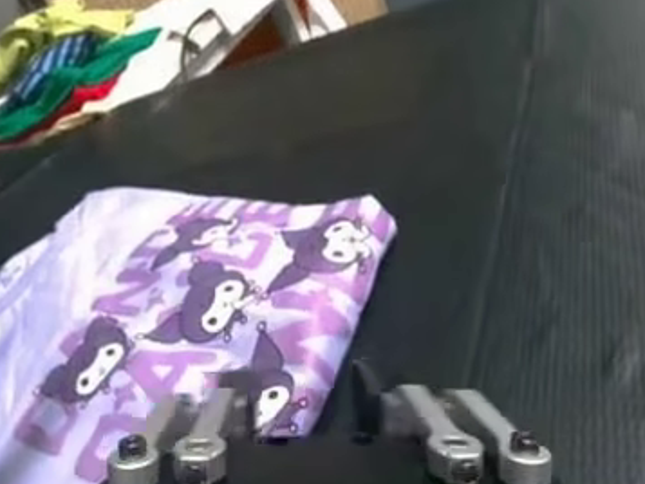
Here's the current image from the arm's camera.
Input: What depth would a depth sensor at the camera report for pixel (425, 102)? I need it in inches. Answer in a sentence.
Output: The camera is 15.5 inches from pixel (425, 102).
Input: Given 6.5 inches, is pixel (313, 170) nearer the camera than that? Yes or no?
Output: No
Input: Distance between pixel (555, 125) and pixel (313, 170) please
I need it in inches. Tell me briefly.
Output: Estimated: 5.8 inches.
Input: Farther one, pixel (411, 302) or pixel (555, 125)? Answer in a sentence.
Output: Pixel (555, 125) is farther.
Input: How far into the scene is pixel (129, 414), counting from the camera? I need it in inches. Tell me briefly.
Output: 9.7 inches or so.
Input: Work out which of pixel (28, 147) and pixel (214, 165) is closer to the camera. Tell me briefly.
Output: Closer: pixel (214, 165)
